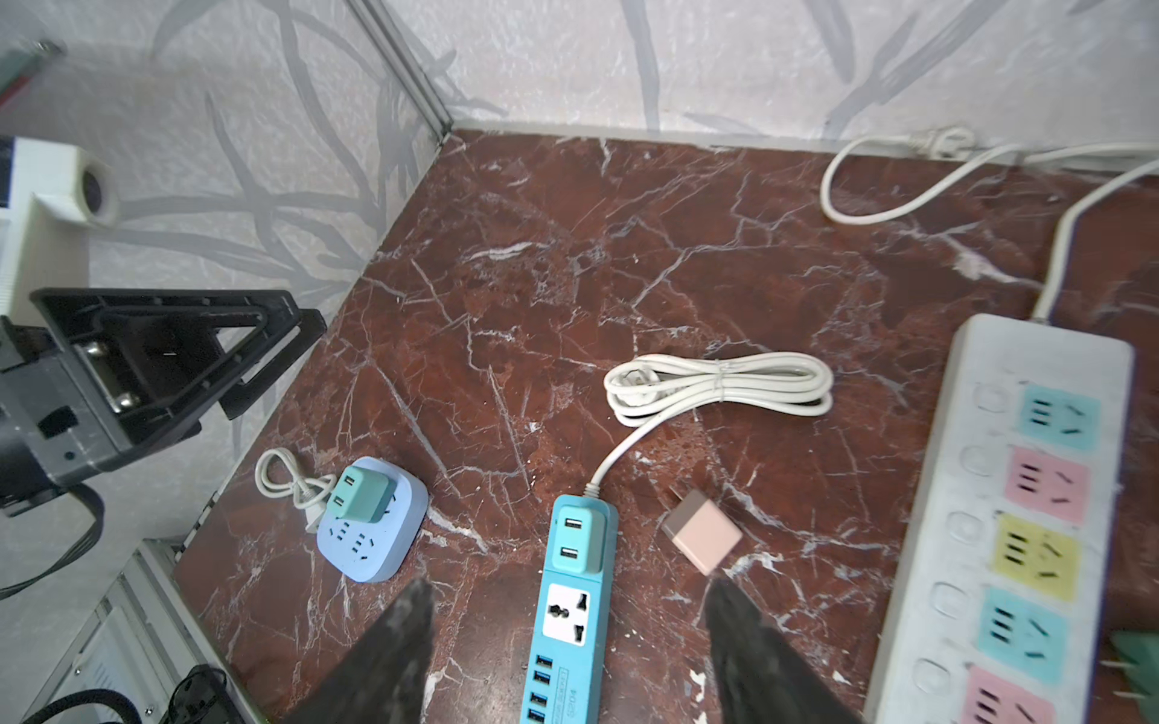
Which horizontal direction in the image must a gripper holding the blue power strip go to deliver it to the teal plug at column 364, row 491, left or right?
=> left
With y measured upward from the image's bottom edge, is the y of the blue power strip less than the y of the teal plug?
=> yes
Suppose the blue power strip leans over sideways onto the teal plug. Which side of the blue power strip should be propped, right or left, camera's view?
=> left
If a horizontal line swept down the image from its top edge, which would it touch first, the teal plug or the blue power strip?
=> the teal plug
